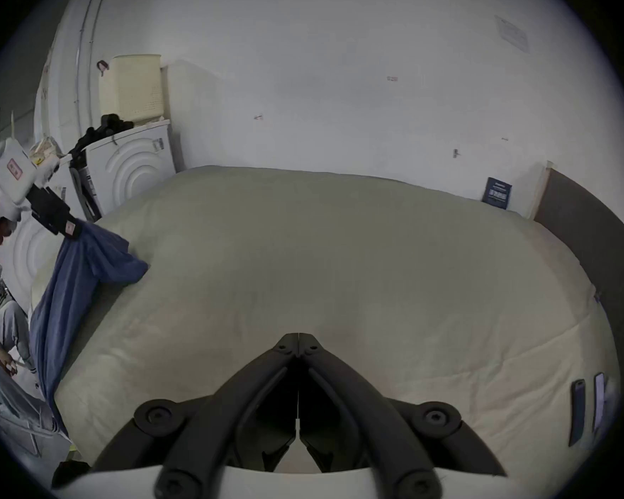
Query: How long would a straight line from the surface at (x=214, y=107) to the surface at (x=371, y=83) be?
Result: about 84.9cm
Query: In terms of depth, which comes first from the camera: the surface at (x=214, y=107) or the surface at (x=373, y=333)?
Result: the surface at (x=373, y=333)
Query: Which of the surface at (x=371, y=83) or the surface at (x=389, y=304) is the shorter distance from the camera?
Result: the surface at (x=389, y=304)
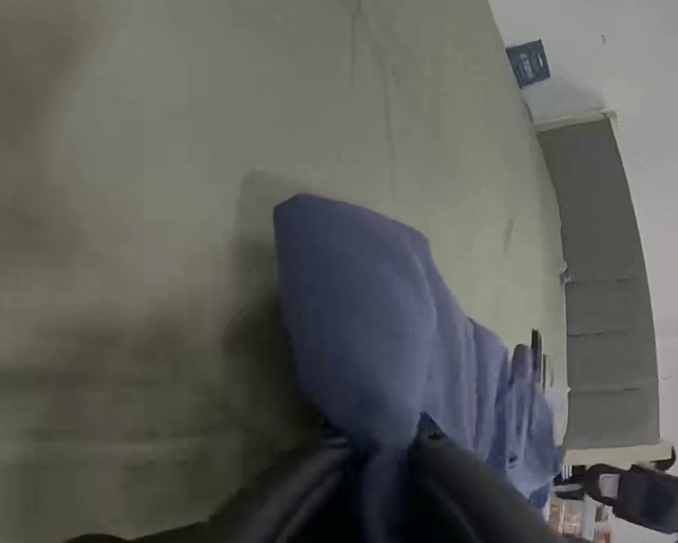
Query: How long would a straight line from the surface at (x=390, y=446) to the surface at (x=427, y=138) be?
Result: about 21.5cm
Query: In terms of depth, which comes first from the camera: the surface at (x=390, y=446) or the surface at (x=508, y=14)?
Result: the surface at (x=390, y=446)
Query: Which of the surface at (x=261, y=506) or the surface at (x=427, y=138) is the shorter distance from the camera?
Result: the surface at (x=261, y=506)
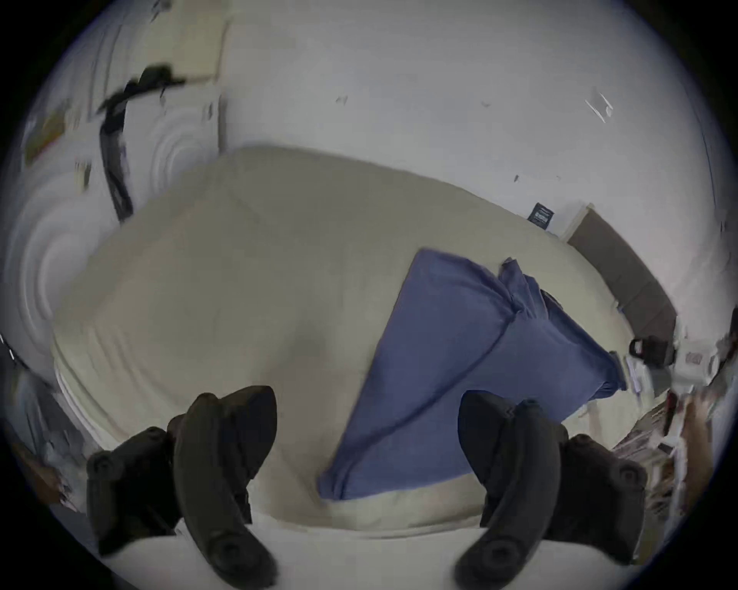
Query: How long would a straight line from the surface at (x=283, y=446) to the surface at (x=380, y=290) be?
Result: about 26.8cm
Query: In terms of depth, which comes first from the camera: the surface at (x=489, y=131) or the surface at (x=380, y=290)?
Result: the surface at (x=380, y=290)
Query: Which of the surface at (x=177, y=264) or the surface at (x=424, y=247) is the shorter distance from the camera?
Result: the surface at (x=177, y=264)
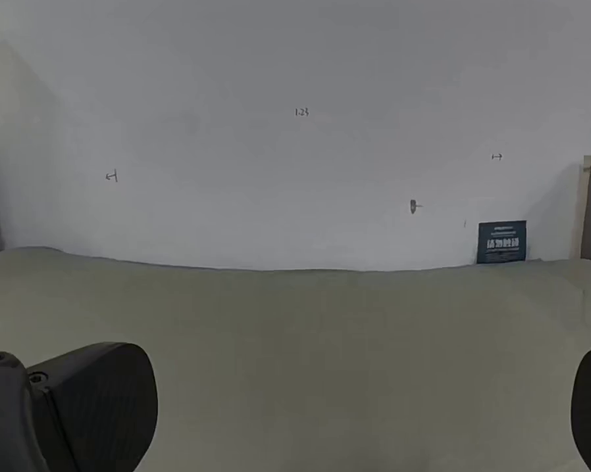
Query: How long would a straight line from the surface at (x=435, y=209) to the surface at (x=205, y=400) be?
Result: about 84.8cm
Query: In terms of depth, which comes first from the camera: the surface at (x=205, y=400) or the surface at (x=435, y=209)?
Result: the surface at (x=205, y=400)
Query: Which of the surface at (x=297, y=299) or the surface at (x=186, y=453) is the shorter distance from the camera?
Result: the surface at (x=186, y=453)
